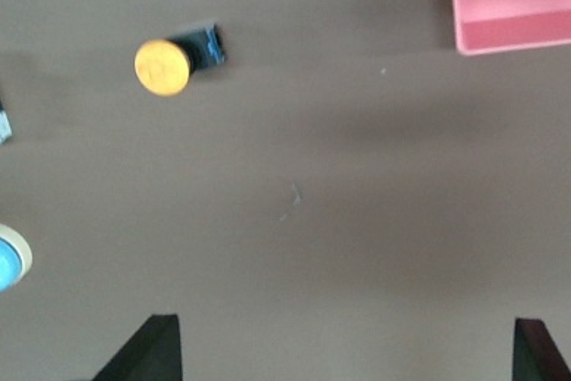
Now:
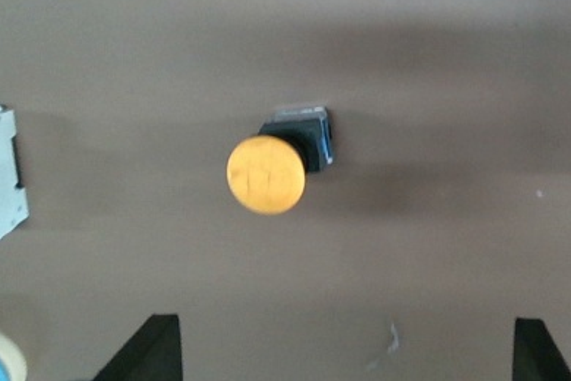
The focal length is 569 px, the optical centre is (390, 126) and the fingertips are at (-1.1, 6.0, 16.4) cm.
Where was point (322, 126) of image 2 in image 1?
[209, 35]
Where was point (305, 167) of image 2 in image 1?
[190, 61]
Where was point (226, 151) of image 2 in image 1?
[134, 55]
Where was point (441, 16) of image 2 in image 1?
out of view
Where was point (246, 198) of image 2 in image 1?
[151, 86]
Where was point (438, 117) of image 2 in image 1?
[296, 21]
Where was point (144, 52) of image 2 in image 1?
out of view
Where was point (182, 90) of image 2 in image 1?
[107, 22]
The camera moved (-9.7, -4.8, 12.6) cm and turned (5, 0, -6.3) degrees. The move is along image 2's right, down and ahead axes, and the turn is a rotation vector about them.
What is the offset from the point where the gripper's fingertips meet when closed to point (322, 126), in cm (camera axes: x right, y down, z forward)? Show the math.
In image 1: (209, 35)
Lens distortion: small
With the camera's turn undone = (209, 35) rotated by (-5, 0, 6.3) degrees = (219, 66)
Shift in x = 219 − 322 = -103 px
Pixels from centre = 219 − 390 = -171 px
Depth = (focal length × move right − pixels from centre × move ahead) ÷ shift = (569 × (-9.7) − (-171) × 12.6) ÷ (-103) = (-5519.3 − (-2154.6)) ÷ (-103) = -3364.7 ÷ (-103) = 32.7 cm
Right of the camera = (x − centre x) × depth ÷ focal length = (322 − 390) × 32.7 ÷ 569 = -3.9 cm
Down from the camera = (y − centre y) × depth ÷ focal length = (126 − 126) × 32.7 ÷ 569 = 0.0 cm
From the fingertips = (right, down, depth) − fingertips = (-3.9, 0.0, 32.7) − (-1.1, 6.0, 16.4) = (-2.8, -6.0, 16.3) cm
Is that point where the fingertips would close? no
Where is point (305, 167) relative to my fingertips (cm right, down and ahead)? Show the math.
In image 1: (190, 61)
Lens distortion: small
With the camera's turn undone = (190, 61) rotated by (-5, 0, 6.3) degrees = (197, 89)
Shift in x = 197 − 305 = -108 px
Pixels from centre = 197 − 390 = -193 px
Depth = (focal length × move right − pixels from centre × move ahead) ÷ shift = (569 × (-9.7) − (-193) × 12.6) ÷ (-108) = (-5519.3 − (-2431.8)) ÷ (-108) = -3087.5 ÷ (-108) = 28.6 cm
Right of the camera = (x − centre x) × depth ÷ focal length = (305 − 390) × 28.6 ÷ 569 = -4.3 cm
Down from the camera = (y − centre y) × depth ÷ focal length = (167 − 126) × 28.6 ÷ 569 = 2.1 cm
From the fingertips = (right, down, depth) − fingertips = (-4.3, 2.1, 28.6) − (-1.1, 6.0, 16.4) = (-3.2, -3.9, 12.2) cm
Is that point where the fingertips would close? no
